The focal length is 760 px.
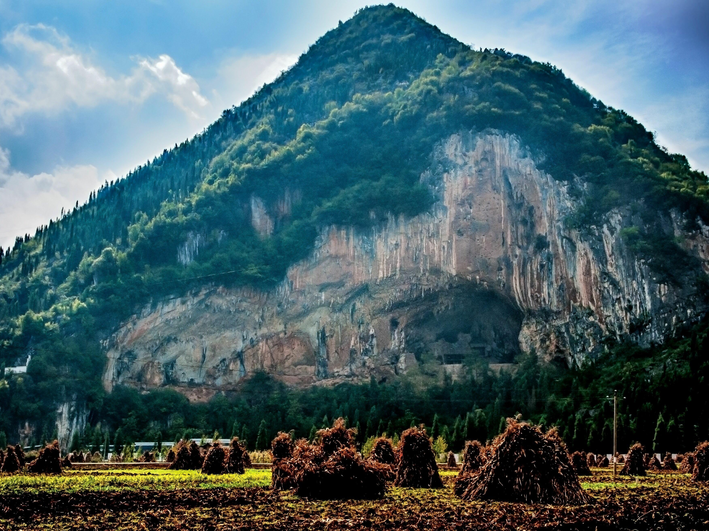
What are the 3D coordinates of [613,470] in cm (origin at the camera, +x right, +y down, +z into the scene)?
(1365, 1081, 4024)

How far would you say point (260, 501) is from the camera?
22155 mm

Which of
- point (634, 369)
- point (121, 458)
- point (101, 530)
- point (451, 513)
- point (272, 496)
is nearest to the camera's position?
point (101, 530)

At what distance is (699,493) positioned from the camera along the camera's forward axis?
25.6 meters

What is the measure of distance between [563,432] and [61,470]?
135ft

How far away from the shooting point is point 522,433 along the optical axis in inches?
901

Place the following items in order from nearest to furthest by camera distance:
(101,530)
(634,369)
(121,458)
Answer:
(101,530), (121,458), (634,369)

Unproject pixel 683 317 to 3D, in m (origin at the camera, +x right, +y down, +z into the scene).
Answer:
(33.88, 5.34, 78.89)

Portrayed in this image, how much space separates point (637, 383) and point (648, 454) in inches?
627

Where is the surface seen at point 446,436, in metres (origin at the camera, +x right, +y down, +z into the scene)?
(8.22, 15.21, 67.67)

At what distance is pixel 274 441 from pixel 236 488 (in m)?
9.13

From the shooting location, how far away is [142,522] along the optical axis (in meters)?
17.2

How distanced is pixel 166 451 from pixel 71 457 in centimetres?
1040

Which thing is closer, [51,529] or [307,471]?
[51,529]

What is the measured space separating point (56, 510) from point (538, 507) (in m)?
12.9

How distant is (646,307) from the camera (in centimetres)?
8037

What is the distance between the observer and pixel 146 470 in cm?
4141

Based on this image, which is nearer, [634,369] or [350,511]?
[350,511]

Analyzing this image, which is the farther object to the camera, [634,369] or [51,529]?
[634,369]

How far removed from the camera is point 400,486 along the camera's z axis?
27.5 metres

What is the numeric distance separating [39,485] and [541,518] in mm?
18233

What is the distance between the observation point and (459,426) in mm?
68387

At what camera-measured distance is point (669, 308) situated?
261ft
